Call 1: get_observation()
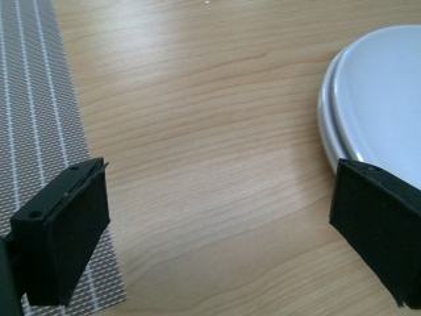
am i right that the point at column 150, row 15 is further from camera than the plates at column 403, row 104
yes
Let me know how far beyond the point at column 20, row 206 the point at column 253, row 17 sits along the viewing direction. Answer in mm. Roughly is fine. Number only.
117
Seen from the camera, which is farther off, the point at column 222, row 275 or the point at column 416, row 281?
point at column 222, row 275
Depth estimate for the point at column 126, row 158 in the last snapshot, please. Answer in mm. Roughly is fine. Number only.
154
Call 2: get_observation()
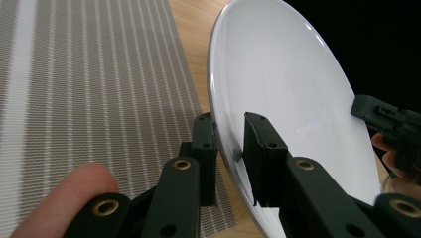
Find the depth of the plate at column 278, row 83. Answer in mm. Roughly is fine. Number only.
185
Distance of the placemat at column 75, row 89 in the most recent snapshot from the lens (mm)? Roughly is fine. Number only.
173
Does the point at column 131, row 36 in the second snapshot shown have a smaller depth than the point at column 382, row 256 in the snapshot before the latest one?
no
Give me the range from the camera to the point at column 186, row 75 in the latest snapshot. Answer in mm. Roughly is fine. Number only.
260
